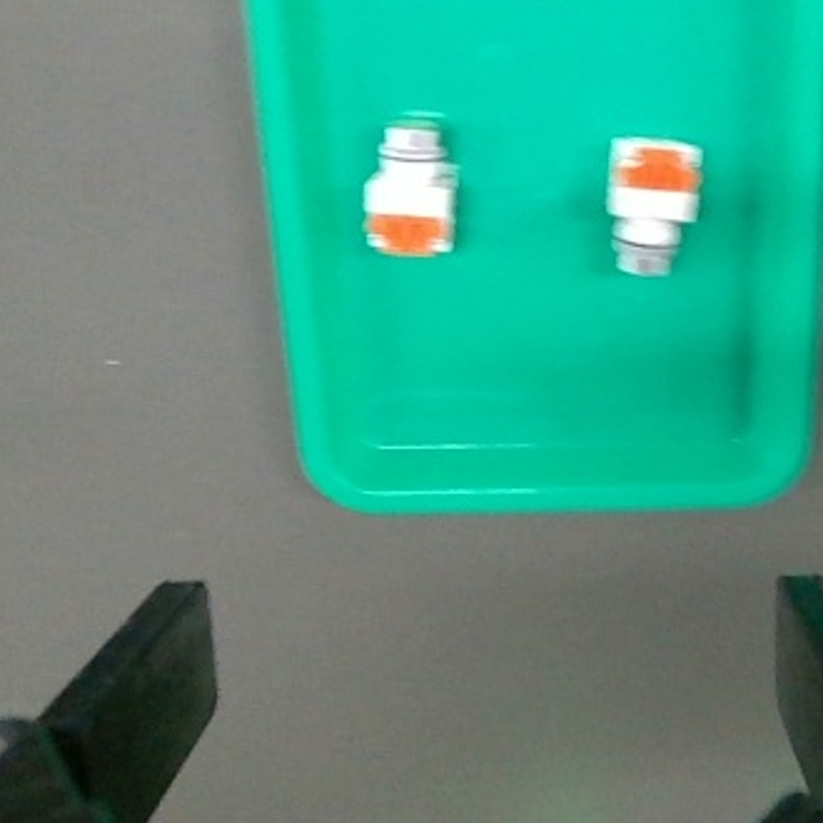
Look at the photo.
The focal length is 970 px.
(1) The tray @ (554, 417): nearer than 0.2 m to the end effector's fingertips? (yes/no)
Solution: No.
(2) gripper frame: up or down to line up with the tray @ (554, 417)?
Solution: Down.
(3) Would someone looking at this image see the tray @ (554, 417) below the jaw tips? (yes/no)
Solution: No.
